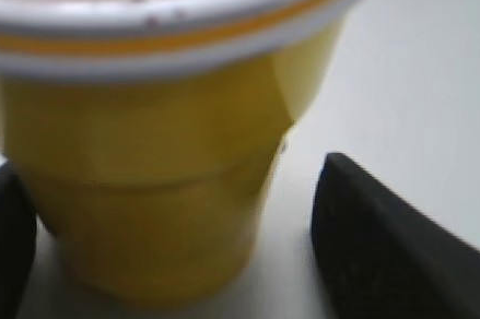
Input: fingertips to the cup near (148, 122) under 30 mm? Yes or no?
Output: no
